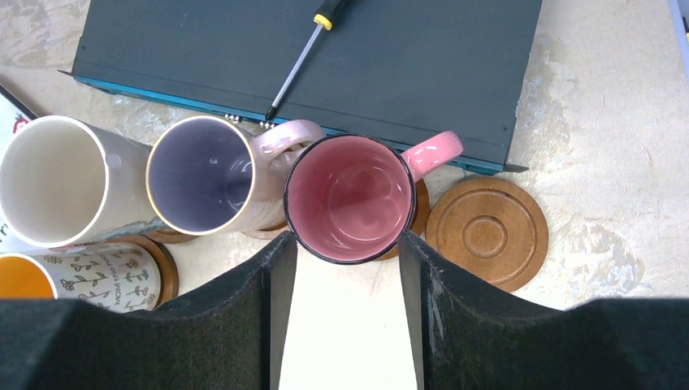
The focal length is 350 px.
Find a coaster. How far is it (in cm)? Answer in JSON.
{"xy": [487, 229], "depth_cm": 33.0}
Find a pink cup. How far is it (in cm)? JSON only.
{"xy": [350, 190], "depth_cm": 34.0}
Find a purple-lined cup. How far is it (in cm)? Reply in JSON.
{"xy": [216, 168], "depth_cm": 32.0}
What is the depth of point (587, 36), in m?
0.33
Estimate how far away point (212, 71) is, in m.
0.34
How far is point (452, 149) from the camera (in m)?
0.23
